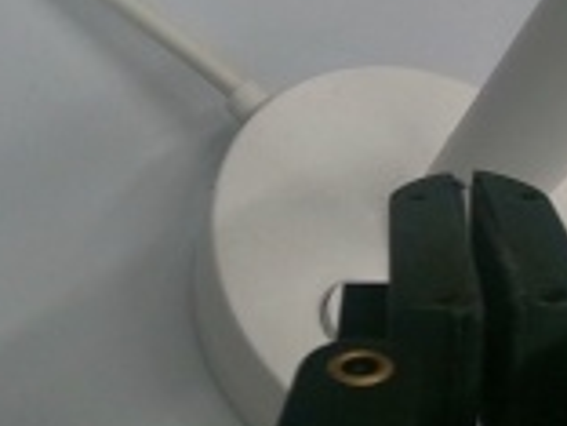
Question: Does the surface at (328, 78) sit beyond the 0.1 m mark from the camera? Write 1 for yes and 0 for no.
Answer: 1

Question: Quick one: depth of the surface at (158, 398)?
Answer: 0.174 m

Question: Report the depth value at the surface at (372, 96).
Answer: 0.189 m

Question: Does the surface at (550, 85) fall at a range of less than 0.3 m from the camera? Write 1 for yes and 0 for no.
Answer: 1

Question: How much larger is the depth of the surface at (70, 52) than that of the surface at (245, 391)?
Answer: 0.049 m

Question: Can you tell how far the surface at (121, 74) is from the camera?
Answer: 0.215 m

